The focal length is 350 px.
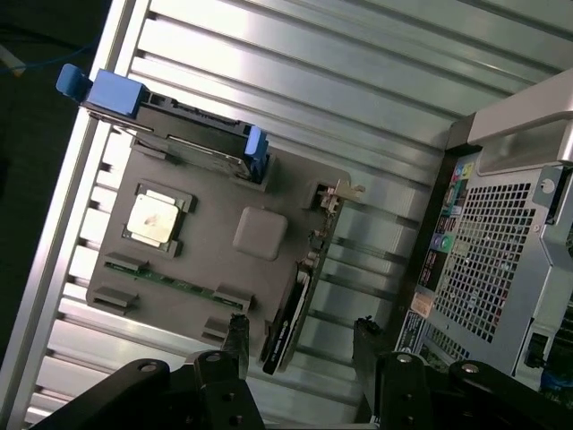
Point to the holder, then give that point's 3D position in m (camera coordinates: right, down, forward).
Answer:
(193,260), at (-0.092, 0.041, 0.355)

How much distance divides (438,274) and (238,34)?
0.30 metres

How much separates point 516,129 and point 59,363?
1.530 feet

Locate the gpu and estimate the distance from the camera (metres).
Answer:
(295, 300), 0.283 metres

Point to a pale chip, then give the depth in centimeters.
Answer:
[152, 220], 33.6 centimeters

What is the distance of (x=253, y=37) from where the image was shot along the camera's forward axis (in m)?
0.36

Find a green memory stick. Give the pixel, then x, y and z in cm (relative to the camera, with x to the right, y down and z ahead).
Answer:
(169, 281), at (-11.2, 6.1, 34.0)

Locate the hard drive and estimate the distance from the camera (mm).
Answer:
(188, 135), 203 mm

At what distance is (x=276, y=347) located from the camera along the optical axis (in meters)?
0.29

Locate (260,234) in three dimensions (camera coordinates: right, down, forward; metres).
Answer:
(-0.015, 0.009, 0.216)

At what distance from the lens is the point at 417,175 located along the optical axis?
0.37m

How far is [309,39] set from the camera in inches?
14.11

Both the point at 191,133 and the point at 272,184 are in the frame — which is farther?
the point at 272,184

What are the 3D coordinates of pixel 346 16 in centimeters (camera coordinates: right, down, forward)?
(6.3, -20.8, 35.9)

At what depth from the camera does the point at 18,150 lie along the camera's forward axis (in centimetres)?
114.7

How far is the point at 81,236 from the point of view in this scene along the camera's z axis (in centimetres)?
35.6

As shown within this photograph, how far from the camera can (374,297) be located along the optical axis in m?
0.37

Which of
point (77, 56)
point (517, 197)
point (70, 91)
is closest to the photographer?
point (70, 91)

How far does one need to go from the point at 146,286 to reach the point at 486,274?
0.30 m

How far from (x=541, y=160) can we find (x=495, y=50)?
0.655 feet

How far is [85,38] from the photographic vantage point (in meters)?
1.13

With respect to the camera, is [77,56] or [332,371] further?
[77,56]
